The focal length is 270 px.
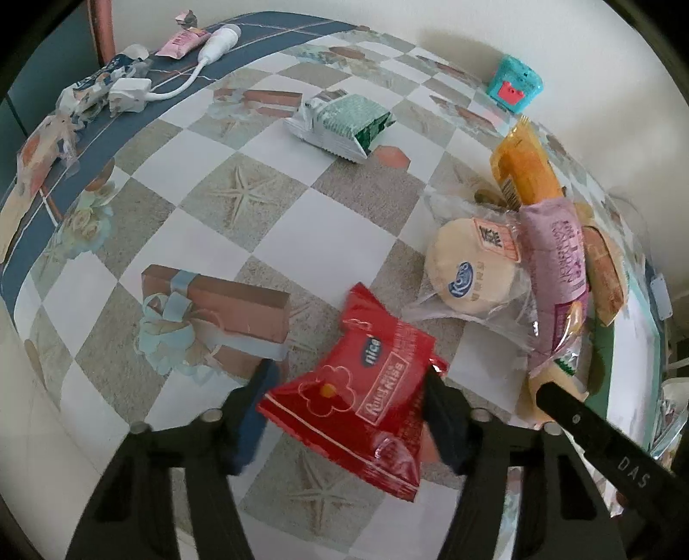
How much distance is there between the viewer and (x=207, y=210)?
145 mm

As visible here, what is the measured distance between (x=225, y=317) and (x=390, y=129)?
0.204 m

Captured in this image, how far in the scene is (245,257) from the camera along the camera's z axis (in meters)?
0.142

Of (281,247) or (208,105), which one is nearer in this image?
(281,247)

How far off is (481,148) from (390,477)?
299mm

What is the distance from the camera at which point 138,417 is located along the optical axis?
0.101 metres

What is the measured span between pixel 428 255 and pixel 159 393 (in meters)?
0.172

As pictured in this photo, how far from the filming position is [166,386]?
0.111 m

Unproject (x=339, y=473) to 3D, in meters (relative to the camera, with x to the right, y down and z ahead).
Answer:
(-0.002, 0.091, 0.115)

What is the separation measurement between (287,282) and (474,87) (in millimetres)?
451

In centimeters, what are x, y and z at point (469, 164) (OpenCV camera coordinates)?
(12.0, -12.6, 20.9)

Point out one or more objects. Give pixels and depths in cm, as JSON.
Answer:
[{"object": "red packet", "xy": [366, 401], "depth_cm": 8.6}]

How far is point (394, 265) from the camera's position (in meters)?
0.158

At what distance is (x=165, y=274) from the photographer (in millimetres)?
129

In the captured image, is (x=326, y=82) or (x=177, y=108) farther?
(x=326, y=82)

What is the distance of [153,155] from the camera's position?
0.492ft

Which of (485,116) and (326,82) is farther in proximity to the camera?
(485,116)

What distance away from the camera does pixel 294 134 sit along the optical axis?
0.178m
